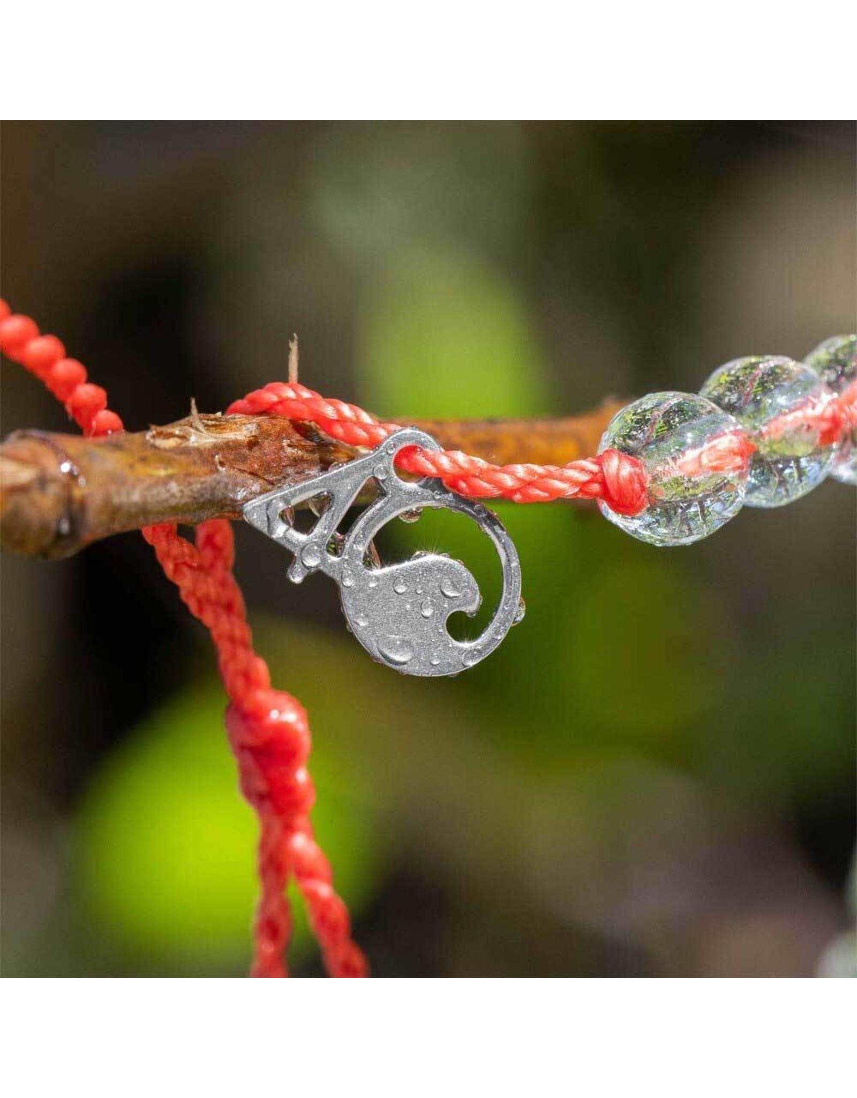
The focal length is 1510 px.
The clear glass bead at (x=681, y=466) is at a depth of 8.4 centimetres.
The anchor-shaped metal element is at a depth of 8.0 centimetres.
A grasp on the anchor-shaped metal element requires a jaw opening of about 0.9 centimetres.
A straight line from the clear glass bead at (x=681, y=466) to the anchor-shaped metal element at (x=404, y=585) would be 1.7 centimetres long.
